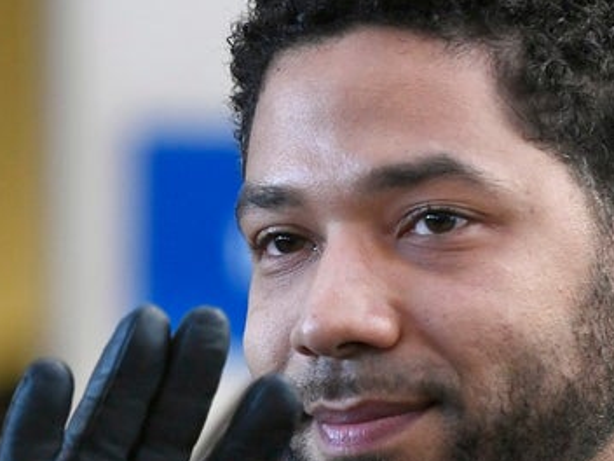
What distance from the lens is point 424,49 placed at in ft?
14.4

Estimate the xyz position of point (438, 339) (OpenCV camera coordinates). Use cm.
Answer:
(13, 11, 421)

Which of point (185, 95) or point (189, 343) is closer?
point (189, 343)

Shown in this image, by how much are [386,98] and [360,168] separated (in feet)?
0.26

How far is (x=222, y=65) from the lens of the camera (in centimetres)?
1239

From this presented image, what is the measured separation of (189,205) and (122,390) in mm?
8151

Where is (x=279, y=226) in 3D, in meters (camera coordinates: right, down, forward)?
(-0.03, 0.00, 4.48)

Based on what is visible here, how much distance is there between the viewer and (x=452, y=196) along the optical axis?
14.1ft

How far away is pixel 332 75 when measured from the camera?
4.44 meters

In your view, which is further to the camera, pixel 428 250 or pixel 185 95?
pixel 185 95

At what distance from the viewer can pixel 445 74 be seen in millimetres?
4350

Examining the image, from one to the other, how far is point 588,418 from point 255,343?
0.39m

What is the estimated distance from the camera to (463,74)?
14.3 ft

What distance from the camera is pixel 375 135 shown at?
14.2 ft

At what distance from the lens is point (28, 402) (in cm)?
398

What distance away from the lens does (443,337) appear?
4.20 metres

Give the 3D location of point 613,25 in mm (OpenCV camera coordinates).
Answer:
(330, -221, 4506)

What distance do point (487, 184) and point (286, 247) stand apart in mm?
293

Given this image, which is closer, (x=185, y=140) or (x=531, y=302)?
(x=531, y=302)

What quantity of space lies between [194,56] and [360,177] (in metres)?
8.41

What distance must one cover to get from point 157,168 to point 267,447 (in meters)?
8.48
